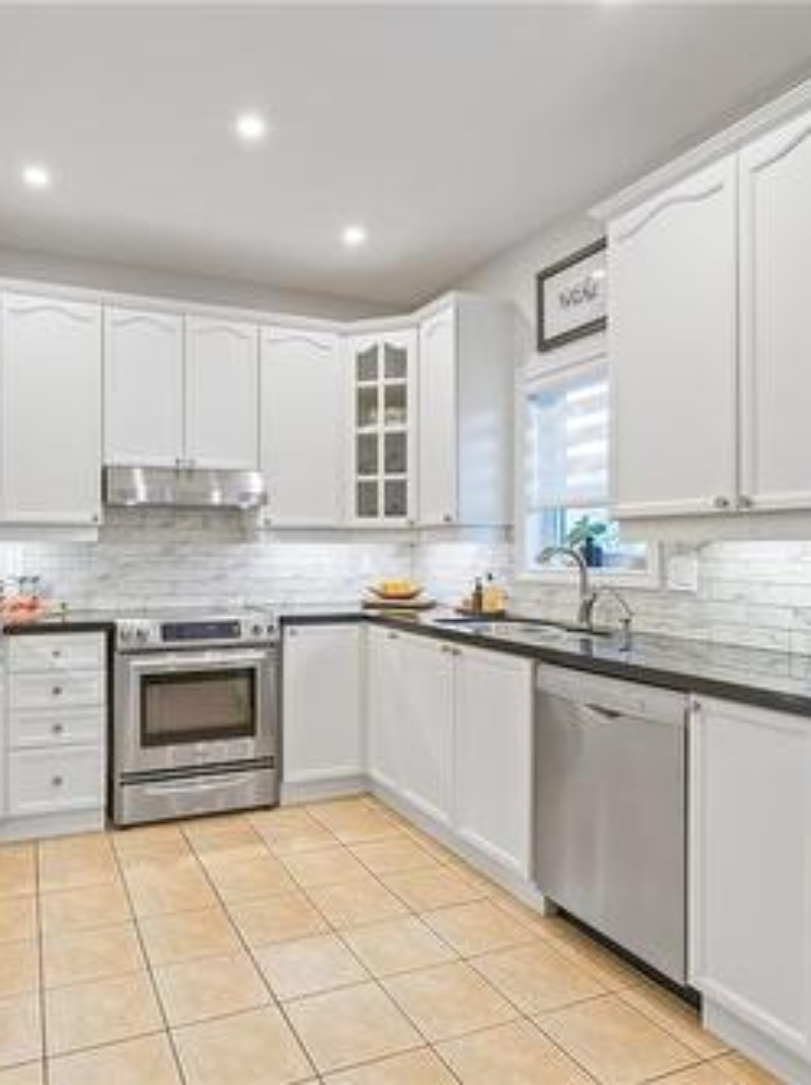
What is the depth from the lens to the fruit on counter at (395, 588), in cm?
401.2
